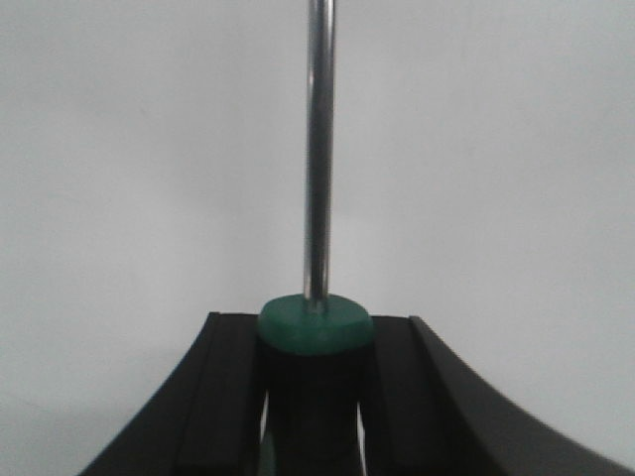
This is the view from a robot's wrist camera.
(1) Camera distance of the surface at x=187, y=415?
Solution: 7.9 cm
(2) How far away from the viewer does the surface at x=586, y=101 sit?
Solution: 16.1 cm
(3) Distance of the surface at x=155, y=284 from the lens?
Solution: 16.5 cm
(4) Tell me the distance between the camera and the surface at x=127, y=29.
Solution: 15.2 cm
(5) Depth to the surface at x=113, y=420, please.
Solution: 17.1 cm
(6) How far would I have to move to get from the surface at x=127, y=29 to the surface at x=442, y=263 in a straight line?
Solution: 12.5 cm
